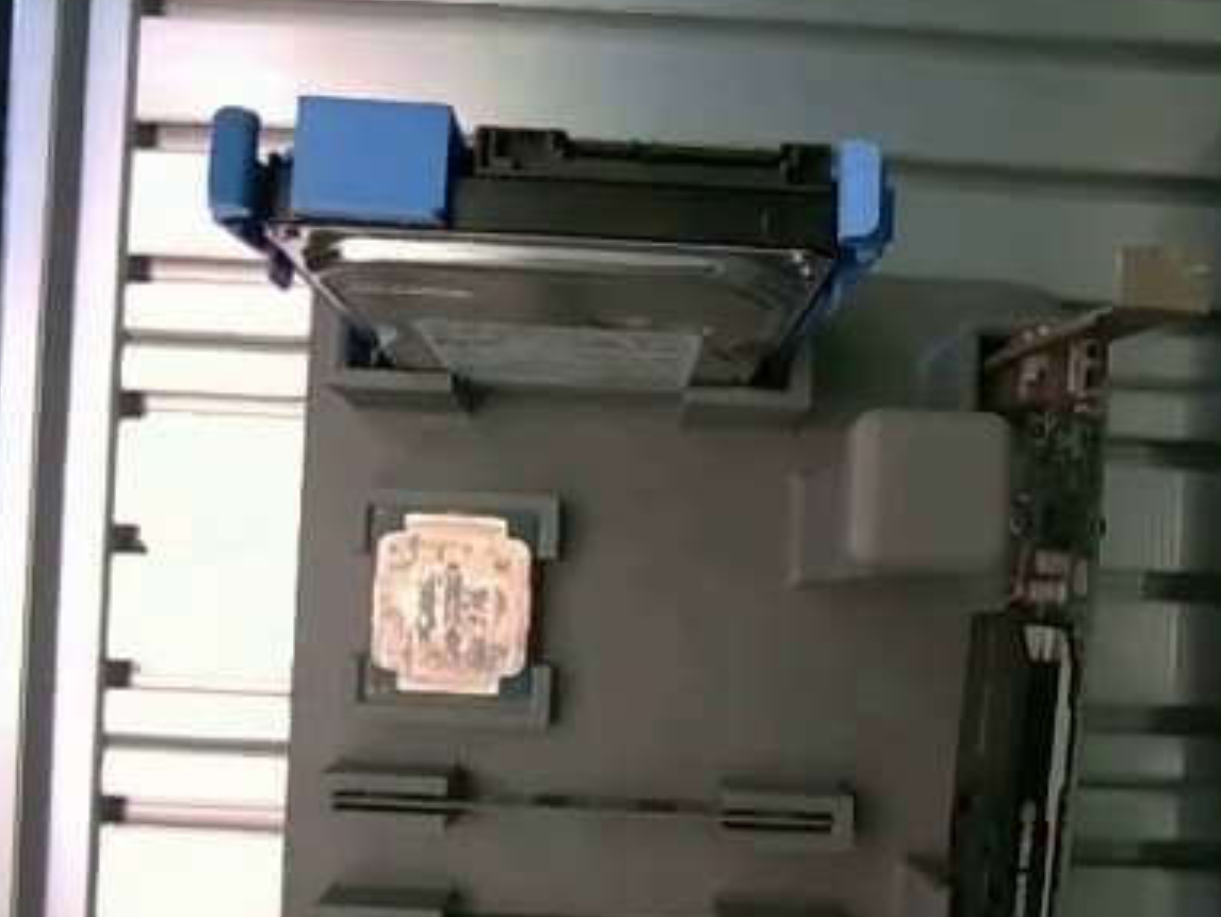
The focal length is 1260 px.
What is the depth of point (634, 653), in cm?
36.1
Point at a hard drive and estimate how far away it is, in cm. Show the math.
Location: (500, 260)
Edges: (223, 226), (850, 281)
Apparent span = √((850 - 223)² + (281 - 226)²) = 629 px
Physical span ≈ 11.3 cm
Depth = focal length · physical span / apparent span = 1260 · 11.3 / 629 = 22.6 cm
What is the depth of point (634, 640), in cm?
36.2
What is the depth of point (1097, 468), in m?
0.287
